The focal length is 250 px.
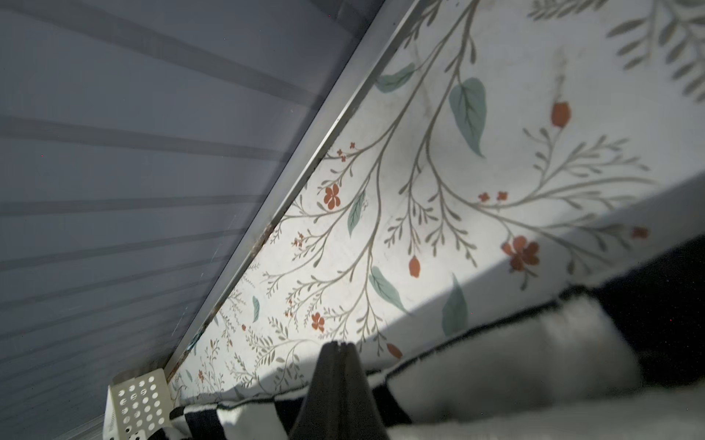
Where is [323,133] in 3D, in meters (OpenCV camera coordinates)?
(-0.014, -0.056, 0.177)

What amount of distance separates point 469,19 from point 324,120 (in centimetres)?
9.4

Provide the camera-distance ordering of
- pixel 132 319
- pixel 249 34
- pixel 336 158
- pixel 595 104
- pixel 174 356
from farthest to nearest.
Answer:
pixel 174 356
pixel 132 319
pixel 336 158
pixel 249 34
pixel 595 104

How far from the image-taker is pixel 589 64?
0.09 meters

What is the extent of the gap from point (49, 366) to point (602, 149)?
1.637 feet

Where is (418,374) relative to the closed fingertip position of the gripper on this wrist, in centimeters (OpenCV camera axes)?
(3.7, 2.3, 2.8)

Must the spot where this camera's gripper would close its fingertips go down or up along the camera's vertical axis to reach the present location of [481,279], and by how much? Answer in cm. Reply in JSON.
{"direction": "up", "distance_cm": 2.3}

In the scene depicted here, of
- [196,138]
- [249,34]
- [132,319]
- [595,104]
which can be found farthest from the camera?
[132,319]

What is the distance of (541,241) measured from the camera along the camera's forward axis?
0.10 metres

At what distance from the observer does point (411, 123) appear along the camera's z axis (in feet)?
0.44

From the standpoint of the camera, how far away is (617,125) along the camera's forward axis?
3.39 inches

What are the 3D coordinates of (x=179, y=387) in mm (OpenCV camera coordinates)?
(-293, 284, 441)

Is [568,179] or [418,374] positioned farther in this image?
[418,374]

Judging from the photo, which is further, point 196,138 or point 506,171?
point 196,138

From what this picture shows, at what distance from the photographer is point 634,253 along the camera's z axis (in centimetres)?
8.5

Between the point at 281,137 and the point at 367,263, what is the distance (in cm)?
9.7

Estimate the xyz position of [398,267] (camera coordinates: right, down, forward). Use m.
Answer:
(0.032, 0.028, 0.145)

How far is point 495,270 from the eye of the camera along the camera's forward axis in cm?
11.3

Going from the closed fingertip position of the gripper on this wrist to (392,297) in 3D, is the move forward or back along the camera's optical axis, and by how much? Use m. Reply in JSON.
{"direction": "forward", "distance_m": 0.053}

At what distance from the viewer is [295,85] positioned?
0.463ft

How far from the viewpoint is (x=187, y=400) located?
0.42m

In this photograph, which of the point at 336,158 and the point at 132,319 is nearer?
the point at 336,158

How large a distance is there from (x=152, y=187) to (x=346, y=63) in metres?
0.14

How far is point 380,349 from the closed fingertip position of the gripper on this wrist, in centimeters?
7.1

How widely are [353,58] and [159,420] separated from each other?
62.4 cm

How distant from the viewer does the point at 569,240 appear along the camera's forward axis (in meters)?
0.10

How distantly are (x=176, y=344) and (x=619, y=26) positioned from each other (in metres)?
0.59
